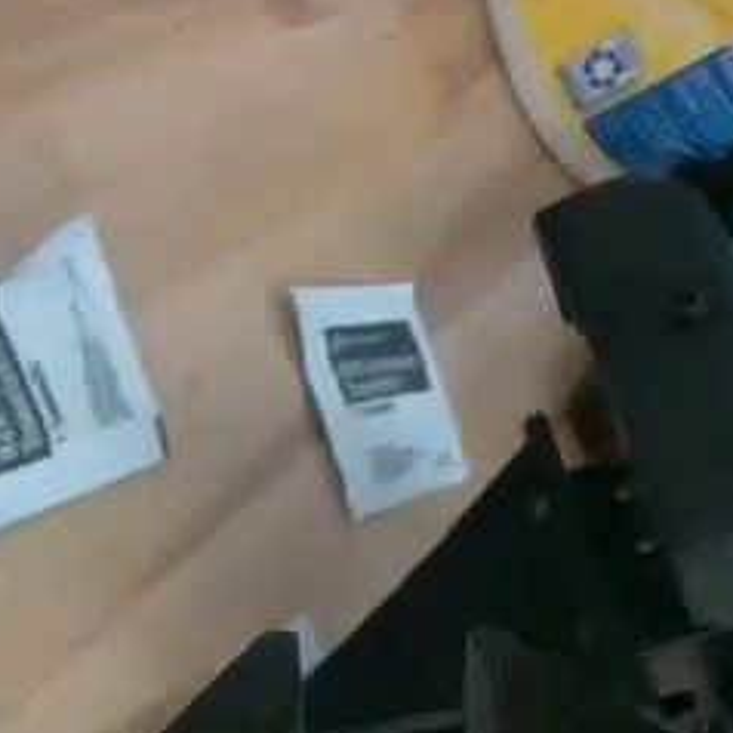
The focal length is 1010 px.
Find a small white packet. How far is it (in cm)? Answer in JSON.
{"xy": [364, 346], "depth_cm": 25.3}
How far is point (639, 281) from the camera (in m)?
0.120
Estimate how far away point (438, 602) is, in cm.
18.9
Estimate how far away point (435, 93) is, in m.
0.307
